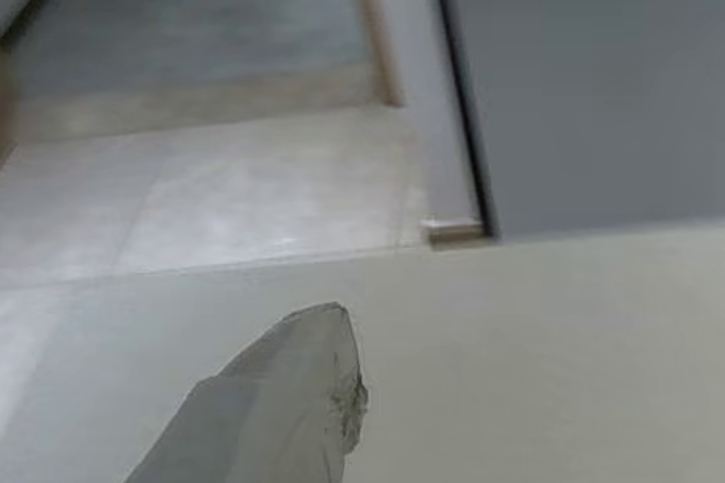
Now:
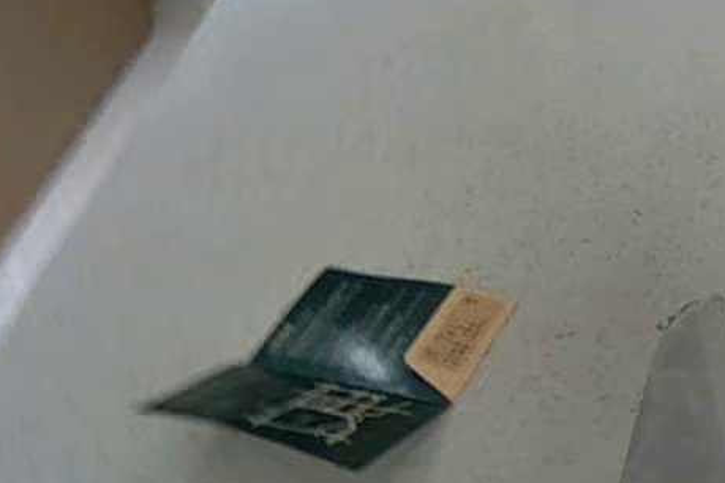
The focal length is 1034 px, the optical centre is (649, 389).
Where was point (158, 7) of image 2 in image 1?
[15, 123]
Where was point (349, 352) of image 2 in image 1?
out of view
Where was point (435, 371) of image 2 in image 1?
out of view
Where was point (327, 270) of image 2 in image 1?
out of view
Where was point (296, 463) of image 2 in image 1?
out of view
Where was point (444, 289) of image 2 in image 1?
out of view
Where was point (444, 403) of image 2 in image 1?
out of view
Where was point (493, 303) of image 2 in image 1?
out of view
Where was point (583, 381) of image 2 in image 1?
out of view
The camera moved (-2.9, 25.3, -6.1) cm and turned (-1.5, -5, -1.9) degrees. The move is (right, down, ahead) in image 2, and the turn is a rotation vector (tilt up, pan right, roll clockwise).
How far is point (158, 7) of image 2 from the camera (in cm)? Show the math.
Same point in image 1: (15, 123)
Lens distortion: too large to triangulate
Estimated depth ≈ 293.7 cm
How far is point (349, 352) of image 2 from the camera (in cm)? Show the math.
Same point in image 1: out of view, so can't triangulate
Estimated depth ≈ 42.7 cm
